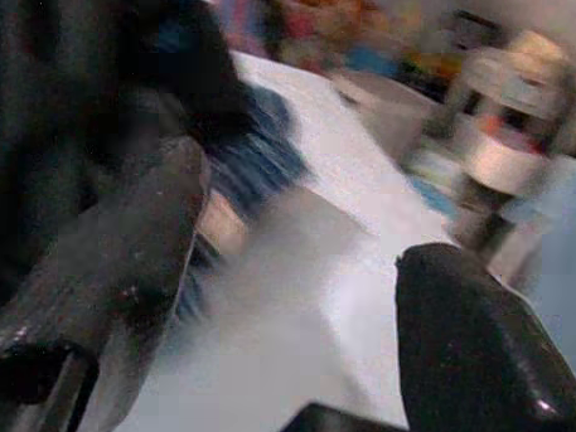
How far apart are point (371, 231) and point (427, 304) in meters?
0.334

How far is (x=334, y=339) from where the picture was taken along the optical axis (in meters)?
0.281

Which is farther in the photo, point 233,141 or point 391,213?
point 391,213

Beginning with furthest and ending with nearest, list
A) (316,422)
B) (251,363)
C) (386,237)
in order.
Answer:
(386,237)
(251,363)
(316,422)

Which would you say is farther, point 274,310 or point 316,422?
point 274,310

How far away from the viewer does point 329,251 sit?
365 millimetres

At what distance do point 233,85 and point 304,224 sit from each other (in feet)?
0.477

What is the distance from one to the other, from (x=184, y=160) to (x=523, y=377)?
0.192 feet

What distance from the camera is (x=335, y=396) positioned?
24.5cm

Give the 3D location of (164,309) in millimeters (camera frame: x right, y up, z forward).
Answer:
(-16, -12, 66)

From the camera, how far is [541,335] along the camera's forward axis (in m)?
0.067

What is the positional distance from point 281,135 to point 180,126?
0.077m

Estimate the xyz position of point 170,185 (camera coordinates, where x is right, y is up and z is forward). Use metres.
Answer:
(-0.018, 0.005, 0.075)

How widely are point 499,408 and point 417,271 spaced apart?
1.16 inches

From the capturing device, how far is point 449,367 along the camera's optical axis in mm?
75

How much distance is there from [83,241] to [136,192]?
1.1 centimetres

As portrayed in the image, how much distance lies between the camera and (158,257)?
0.064 meters

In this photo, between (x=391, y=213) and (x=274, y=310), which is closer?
(x=274, y=310)

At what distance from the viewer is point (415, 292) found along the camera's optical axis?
0.291 ft

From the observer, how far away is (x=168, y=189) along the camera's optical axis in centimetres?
7.4

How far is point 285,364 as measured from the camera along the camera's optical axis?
251mm

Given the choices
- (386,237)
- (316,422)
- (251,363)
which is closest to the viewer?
(316,422)

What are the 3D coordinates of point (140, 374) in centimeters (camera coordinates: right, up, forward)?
(-2.1, -2.2, 6.9)
